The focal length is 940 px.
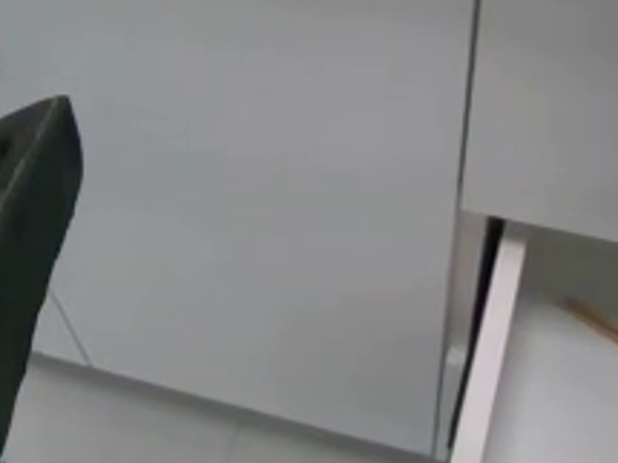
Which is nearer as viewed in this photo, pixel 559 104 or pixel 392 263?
pixel 559 104

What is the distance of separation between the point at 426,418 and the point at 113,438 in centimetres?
34.2

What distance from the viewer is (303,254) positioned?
664 millimetres

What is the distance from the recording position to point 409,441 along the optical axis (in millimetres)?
878

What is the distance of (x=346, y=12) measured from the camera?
0.461 metres

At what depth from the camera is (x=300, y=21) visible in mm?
475

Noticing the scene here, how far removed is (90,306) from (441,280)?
1.126ft

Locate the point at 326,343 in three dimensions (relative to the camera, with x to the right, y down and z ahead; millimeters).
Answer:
(12, 90, 767)

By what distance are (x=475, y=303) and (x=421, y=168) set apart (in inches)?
6.07

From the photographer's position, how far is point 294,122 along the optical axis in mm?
545

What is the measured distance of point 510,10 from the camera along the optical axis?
1.403ft

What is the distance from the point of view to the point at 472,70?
0.468 metres

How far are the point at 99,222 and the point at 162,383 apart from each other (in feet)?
0.902

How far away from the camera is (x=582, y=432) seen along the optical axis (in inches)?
26.51

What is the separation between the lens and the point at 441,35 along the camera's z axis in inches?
17.90

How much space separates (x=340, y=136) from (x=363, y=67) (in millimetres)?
63

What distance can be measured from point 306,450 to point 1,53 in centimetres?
54.3

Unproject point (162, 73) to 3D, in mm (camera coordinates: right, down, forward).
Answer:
(-87, -93, 543)

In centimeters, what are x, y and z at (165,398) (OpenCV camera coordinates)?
(-15.3, 17.3, 100.1)
